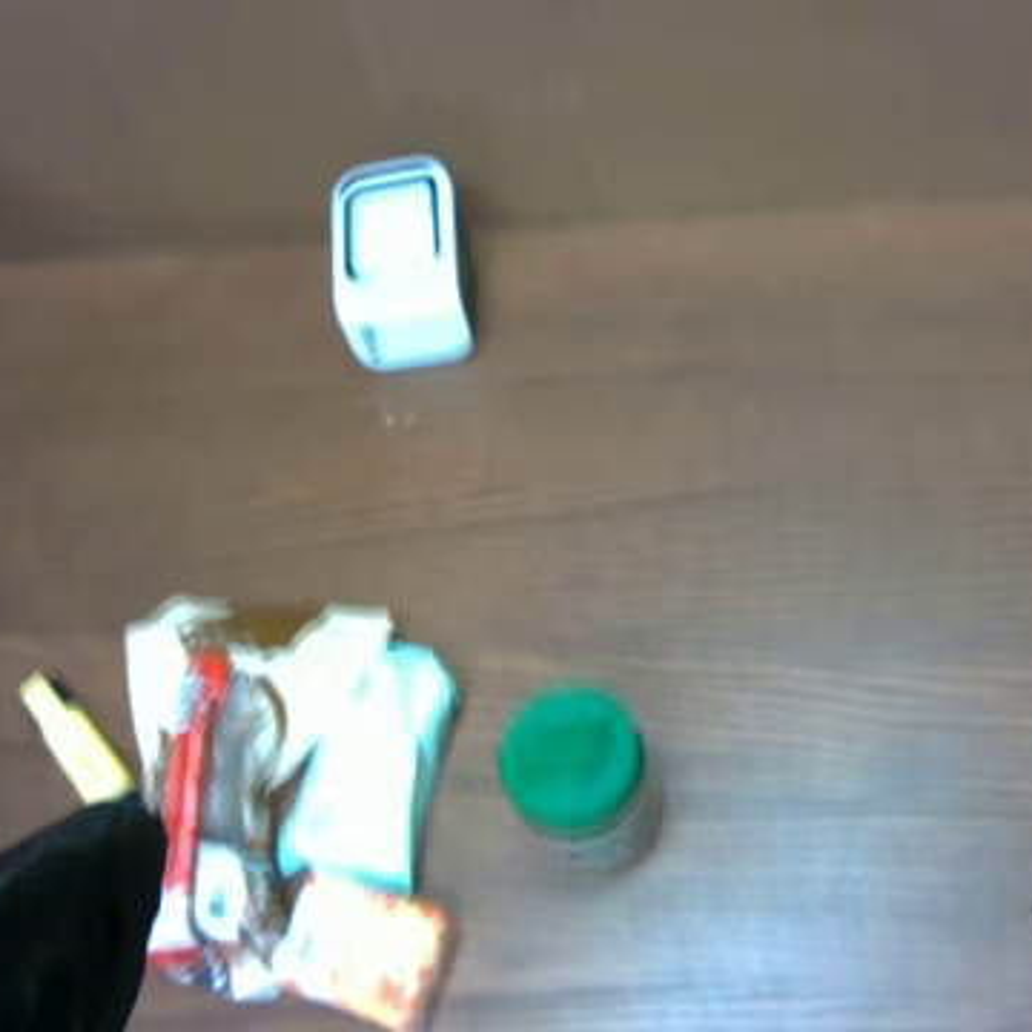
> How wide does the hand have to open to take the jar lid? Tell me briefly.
roughly 6.6 centimetres
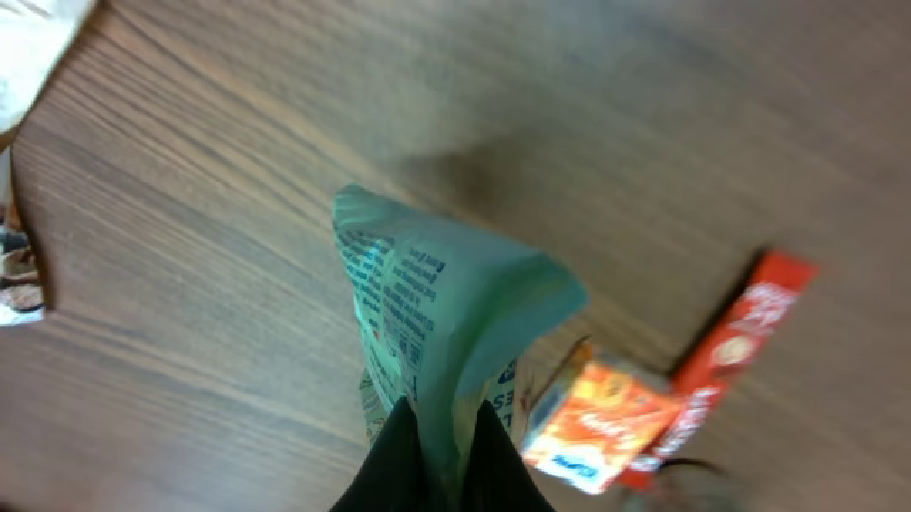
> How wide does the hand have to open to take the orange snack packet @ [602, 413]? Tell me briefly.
roughly 6.4 centimetres
